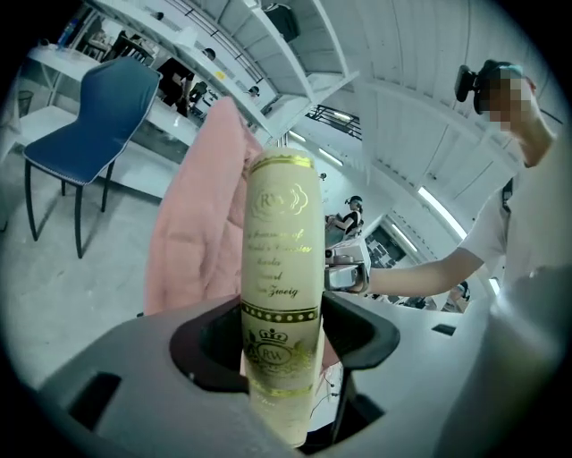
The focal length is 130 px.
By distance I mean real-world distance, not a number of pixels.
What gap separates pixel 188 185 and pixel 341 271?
0.237 meters

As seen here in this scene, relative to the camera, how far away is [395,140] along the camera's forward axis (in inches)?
75.40

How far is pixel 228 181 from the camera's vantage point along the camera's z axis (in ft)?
0.683

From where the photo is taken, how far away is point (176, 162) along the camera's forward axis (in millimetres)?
1072

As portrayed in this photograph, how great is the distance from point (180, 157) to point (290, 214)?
161.6 cm

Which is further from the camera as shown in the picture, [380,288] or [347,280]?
[380,288]

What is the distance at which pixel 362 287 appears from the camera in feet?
0.734

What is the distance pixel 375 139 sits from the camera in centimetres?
230.7

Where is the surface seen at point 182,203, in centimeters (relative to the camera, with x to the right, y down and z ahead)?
(-12.8, -2.8, 14.1)

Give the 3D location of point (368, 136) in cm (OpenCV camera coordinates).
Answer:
(171.4, -188.7, 226.6)

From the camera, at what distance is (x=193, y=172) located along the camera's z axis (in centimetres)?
15.1

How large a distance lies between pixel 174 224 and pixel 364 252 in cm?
31.6

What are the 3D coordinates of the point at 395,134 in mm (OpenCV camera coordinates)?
(2000, -1692, 1793)

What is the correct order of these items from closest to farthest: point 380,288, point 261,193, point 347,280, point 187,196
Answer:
point 261,193 → point 187,196 → point 347,280 → point 380,288

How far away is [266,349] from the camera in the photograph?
0.235 ft

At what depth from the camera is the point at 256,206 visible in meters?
0.087

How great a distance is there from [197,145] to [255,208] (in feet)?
0.515

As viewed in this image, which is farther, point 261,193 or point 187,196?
point 187,196

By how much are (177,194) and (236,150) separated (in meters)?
0.131

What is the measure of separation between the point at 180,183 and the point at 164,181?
1116 millimetres

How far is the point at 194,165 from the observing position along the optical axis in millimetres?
151

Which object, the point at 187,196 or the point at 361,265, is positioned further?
the point at 361,265

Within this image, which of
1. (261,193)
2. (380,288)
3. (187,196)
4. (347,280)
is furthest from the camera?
(380,288)
